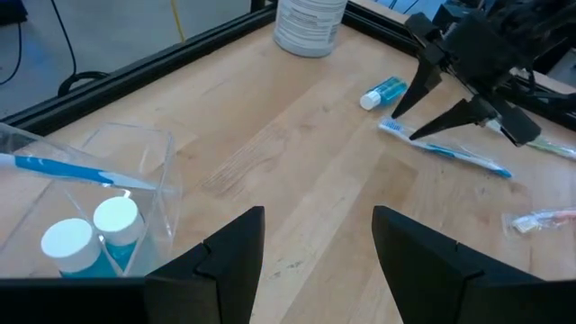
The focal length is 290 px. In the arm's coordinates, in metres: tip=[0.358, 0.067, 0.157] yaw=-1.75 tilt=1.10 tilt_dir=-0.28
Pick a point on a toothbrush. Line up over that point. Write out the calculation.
Toothbrush: at (391, 126)
Going straight down, the gripper lands: below the picture
Gap right in the picture ~ 0.158 m
Gap up in the picture ~ 0.249 m
Picture right, in the arm's axes = (cos(yaw), sin(yaw)) = (cos(-1.75), sin(-1.75)) = (-0.178, -0.984)
Picture up, in the arm's axes = (-sin(yaw), cos(yaw)) = (0.984, -0.178)
Move = gap right * picture right + gap up * picture up = 0.158 * (-0.178, -0.984) + 0.249 * (0.984, -0.178) = (0.217, -0.200) m
Target = tip + move = (0.358, 0.067) + (0.217, -0.200) = (0.575, -0.133) m
Length of the move = sqrt(0.217**2 + (-0.200)**2) = 0.295 m
Lined up before moving (within 0.02 m)? 0.295 >= 0.02, so no
